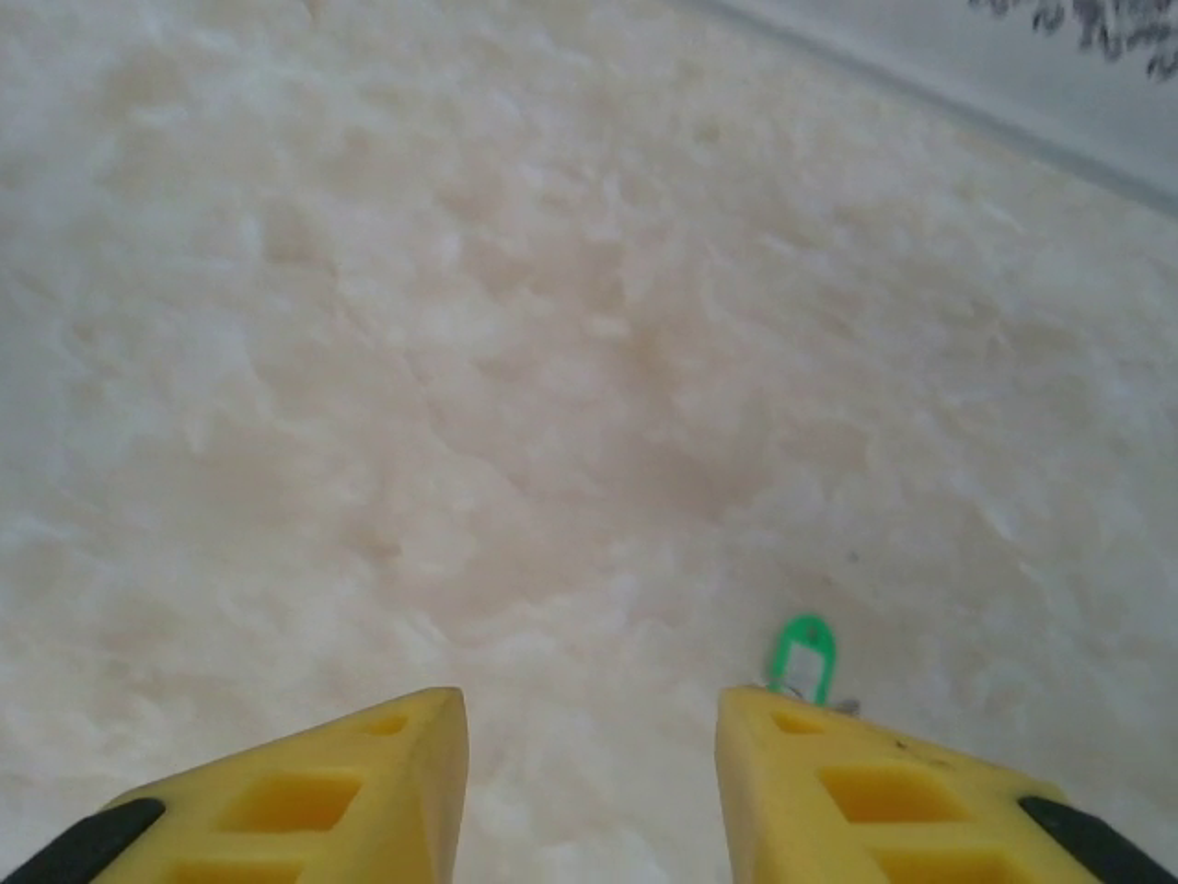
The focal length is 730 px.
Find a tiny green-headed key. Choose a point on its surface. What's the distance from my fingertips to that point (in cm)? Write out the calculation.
Where the fingertips would meet: pixel (594, 723), depth ≈ 9.3 cm
Tiny green-headed key: pixel (805, 656), depth ≈ 25.1 cm
Forward = object depth - fingertip depth = 25.1 - 9.3 = 15.8 cm
Right of the fingertips ≈ 7.4 cm
Down from the fingertips ≈ 3.7 cm
Distance = sqrt(forward^2 + right^2 + down^2) = sqrt(15.8^2 + 7.4^2 + 3.7^2) = 17.8 cm
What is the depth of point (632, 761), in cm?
23.7
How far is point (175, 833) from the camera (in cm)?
5.9
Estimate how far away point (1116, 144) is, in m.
0.39
